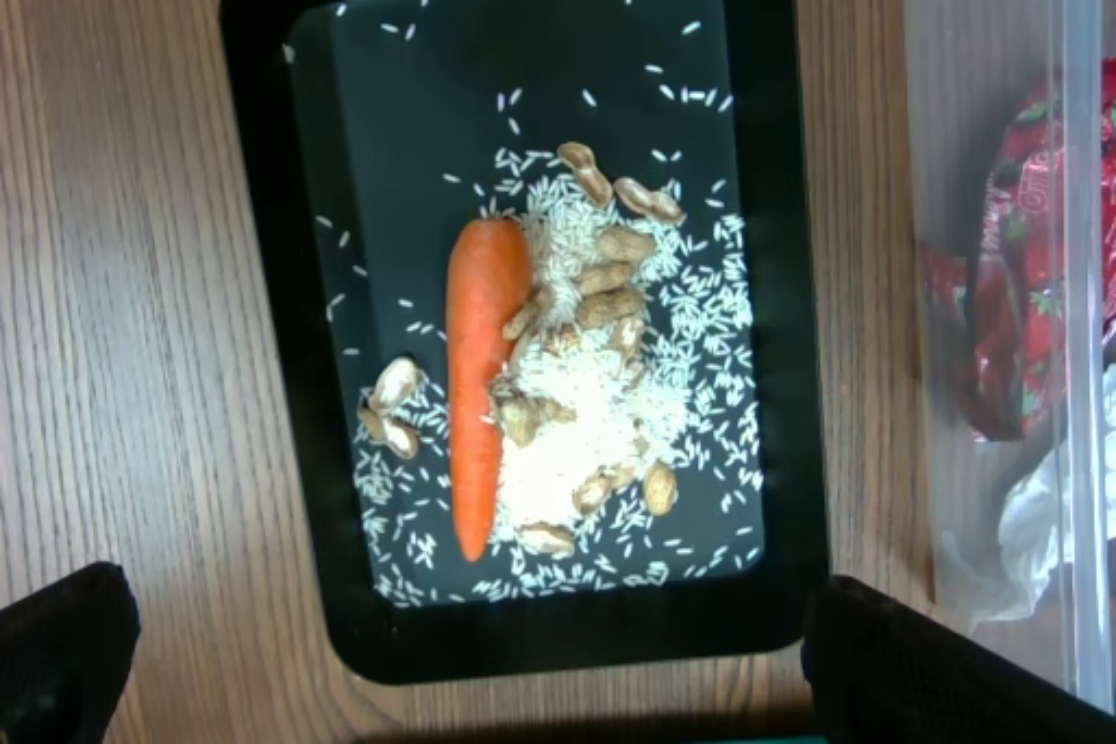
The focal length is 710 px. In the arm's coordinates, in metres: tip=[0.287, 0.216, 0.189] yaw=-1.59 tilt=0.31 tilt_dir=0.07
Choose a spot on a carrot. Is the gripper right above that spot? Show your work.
Carrot: at (481, 375)
Going straight down, the gripper lands at: (482, 380)
Gap right in the image ≈ -0.001 m
Gap up in the image ≈ 0.002 m
Image right, in the arm's axes = (cos(yaw), sin(yaw)) = (cos(-1.59), sin(-1.59)) = (-0.019, -1.000)
Image up, in the arm's axes = (-sin(yaw), cos(yaw)) = (1.000, -0.019)
Move = gap right * image right + gap up * image up = -0.001 * (-0.019, -1.000) + 0.002 * (1.000, -0.019) = (0.002, 0.001) m
Target = tip + move = (0.287, 0.216) + (0.002, 0.001) = (0.289, 0.217) m
Length of the move = sqrt(0.002^2 + 0.001^2) = 0.002 m
Lined up (within 0.02 m)? 0.002 < 0.02, so yes
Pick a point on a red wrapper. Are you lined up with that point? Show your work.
Red wrapper: at (1025, 288)
Going straight down, the gripper lands at: (482, 380)
Gap right in the image ≈ 0.177 m
Gap up in the image ≈ 0.037 m
Image right, in the arm's axes = (cos(yaw), sin(yaw)) = (cos(-1.59), sin(-1.59)) = (-0.019, -1.000)
Image up, in the arm's axes = (-sin(yaw), cos(yaw)) = (1.000, -0.019)
Move = gap right * image right + gap up * image up = 0.177 * (-0.019, -1.000) + 0.037 * (1.000, -0.019) = (0.034, -0.178) m
Target = tip + move = (0.287, 0.216) + (0.034, -0.178) = (0.321, 0.038) m
Length of the move = sqrt(0.034^2 + (-0.178)^2) = 0.181 m
Lined up (within 0.02 m)? 0.181 >= 0.02, so no
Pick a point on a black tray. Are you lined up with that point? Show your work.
Black tray: at (292, 288)
Going straight down, the gripper lands at: (482, 380)
Gap right in the image ≈ -0.076 m
Gap up in the image ≈ 0.032 m
Image right, in the arm's axes = (cos(yaw), sin(yaw)) = (cos(-1.59), sin(-1.59)) = (-0.019, -1.000)
Image up, in the arm's axes = (-sin(yaw), cos(yaw)) = (1.000, -0.019)
Move = gap right * image right + gap up * image up = -0.076 * (-0.019, -1.000) + 0.032 * (1.000, -0.019) = (0.033, 0.075) m
Target = tip + move = (0.287, 0.216) + (0.033, 0.075) = (0.320, 0.291) m
Length of the move = sqrt(0.033^2 + 0.075^2) = 0.082 m
Lined up (within 0.02 m)? 0.082 >= 0.02, so no
